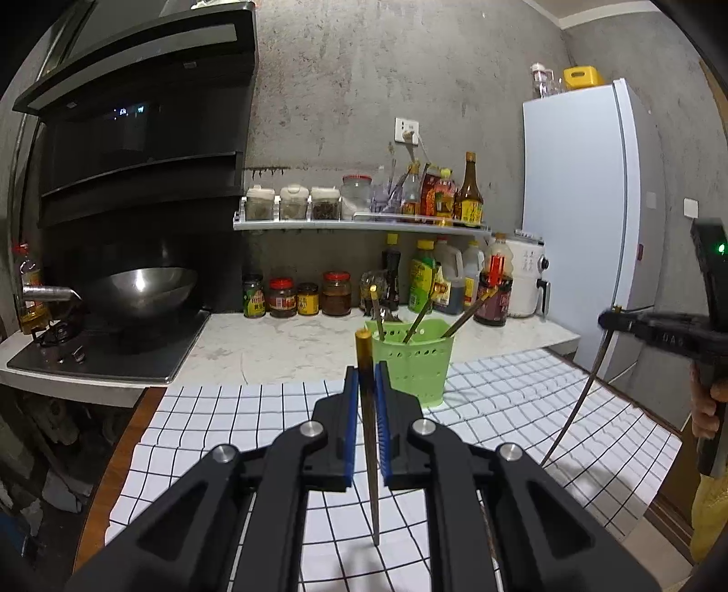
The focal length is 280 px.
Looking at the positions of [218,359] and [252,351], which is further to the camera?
[252,351]

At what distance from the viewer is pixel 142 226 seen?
0.65 m

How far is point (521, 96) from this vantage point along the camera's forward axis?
33.55 inches

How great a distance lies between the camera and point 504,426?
394 millimetres

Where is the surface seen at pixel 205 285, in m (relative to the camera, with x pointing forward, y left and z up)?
(0.787, 0.499, 0.067)

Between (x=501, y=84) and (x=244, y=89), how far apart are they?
1.04m

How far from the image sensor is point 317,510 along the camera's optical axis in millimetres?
252

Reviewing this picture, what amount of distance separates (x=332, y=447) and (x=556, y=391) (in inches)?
23.50

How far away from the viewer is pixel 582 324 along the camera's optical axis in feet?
2.55

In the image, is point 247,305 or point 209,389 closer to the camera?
point 209,389

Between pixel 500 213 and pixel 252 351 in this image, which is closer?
pixel 252 351

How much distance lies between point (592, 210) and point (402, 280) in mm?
750

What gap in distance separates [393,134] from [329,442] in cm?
96.8

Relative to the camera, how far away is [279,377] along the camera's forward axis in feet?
1.72

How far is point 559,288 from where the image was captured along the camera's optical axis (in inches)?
34.38

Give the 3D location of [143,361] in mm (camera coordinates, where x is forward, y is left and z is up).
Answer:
(481, 496, -123)

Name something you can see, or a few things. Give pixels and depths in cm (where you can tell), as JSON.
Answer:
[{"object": "white fridge", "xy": [587, 219], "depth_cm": 71.0}, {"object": "dark chopstick", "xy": [370, 437]}, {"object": "wok", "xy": [141, 285], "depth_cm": 66.2}, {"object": "green perforated utensil holder", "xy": [413, 364], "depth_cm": 42.2}]

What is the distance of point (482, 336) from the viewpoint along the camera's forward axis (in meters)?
0.76
